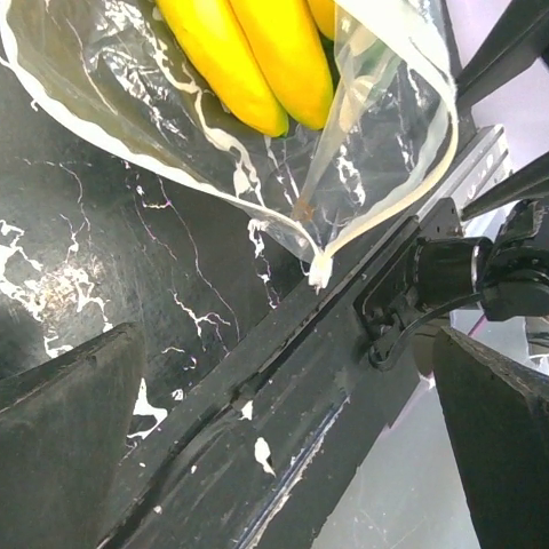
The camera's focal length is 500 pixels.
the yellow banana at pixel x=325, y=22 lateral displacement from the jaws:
Right 0.017 m.
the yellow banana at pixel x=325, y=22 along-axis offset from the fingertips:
0.161 m.
